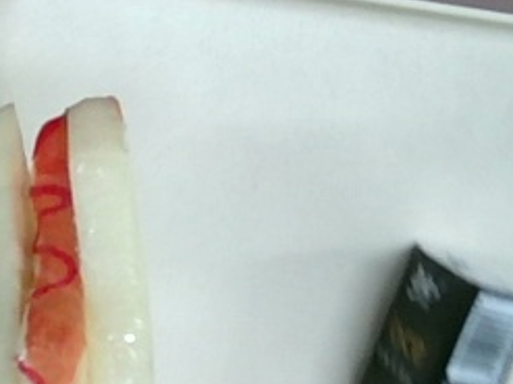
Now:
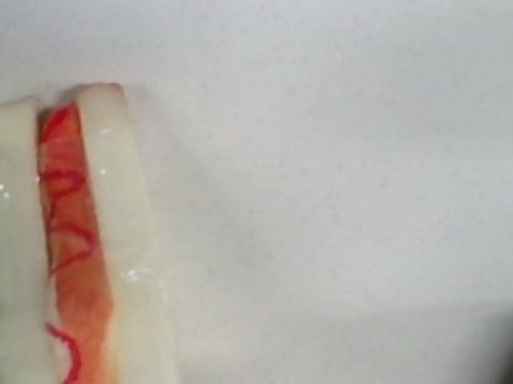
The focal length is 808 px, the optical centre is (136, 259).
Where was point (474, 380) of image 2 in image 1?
[359, 305]
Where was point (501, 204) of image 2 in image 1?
[369, 178]
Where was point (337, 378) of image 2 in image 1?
[261, 303]
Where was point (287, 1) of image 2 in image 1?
[217, 41]
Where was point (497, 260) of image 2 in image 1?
[369, 217]
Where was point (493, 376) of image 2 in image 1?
[372, 302]
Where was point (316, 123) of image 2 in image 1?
[239, 122]
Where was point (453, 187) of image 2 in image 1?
[335, 166]
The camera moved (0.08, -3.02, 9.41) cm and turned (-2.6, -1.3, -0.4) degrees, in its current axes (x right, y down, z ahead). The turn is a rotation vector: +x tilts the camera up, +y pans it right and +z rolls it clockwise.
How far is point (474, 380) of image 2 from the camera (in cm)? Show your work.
Match in image 1: (359, 305)
Lens distortion: small
With the camera's turn undone = (359, 305) rotated by (2.6, 1.3, 0.4) degrees = (378, 270)
Parallax in y = 270 - 380 = -110 px
Pixels from centre = 270 - 259 = 11 px
Depth = (focal length * move down - pixels from centre * move ahead) / parallax = (808 * (-3.02) - 11 * 9.41) / (-110) = (-2440.16 - 103.51) / (-110) = -2543.67 / (-110) = 23.1 cm
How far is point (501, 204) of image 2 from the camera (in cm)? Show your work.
Match in image 1: (369, 178)
Lens distortion: small
With the camera's turn undone = (369, 178) rotated by (2.6, 1.3, 0.4) degrees = (391, 142)
Parallax in x = 391 - 501 = -110 px
Pixels from centre = 391 - 136 = 255 px
Depth = (focal length * move right - pixels from centre * move ahead) / parallax = (808 * 0.08 - 255 * 9.41) / (-110) = (64.64 - 2399.55) / (-110) = -2334.91 / (-110) = 21.2 cm
